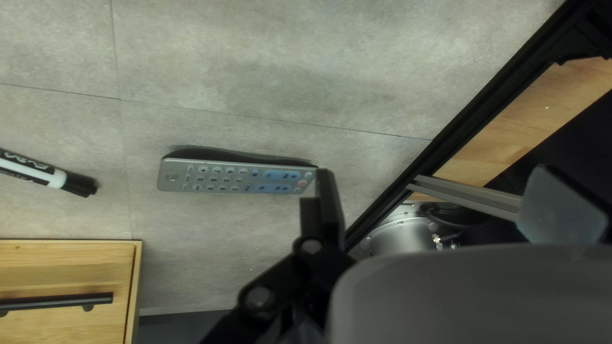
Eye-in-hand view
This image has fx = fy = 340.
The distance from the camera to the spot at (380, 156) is 38.1 cm.
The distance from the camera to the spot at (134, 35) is 22.2 cm.
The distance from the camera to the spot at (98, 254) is 41.7 cm.
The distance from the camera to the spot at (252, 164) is 31.8 cm.
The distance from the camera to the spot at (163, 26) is 22.0 cm.
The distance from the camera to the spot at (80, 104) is 25.9 cm.
